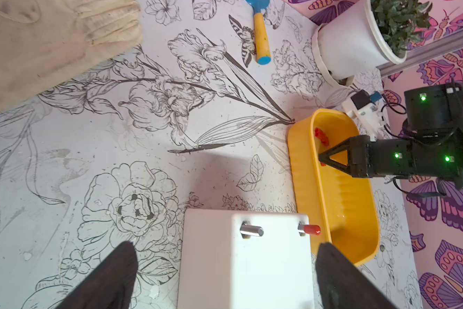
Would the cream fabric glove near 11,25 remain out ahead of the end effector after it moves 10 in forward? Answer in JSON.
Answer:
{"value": false}
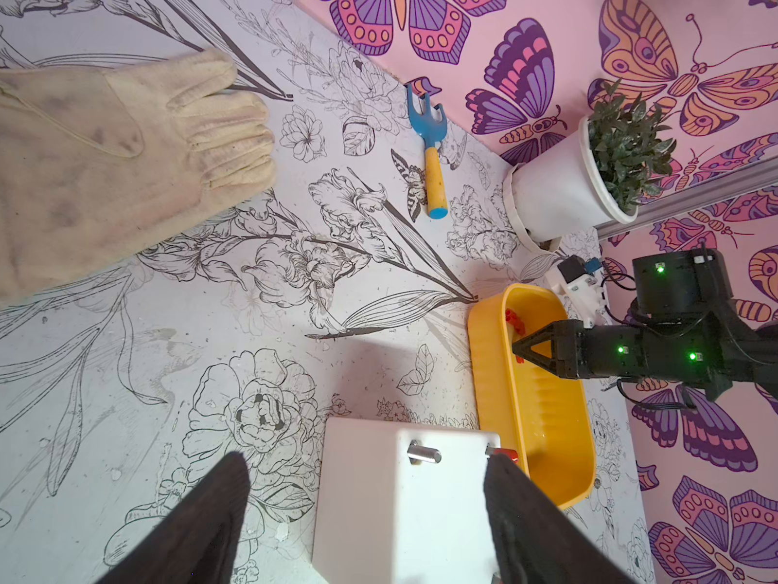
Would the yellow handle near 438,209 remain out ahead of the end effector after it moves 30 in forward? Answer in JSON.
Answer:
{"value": false}
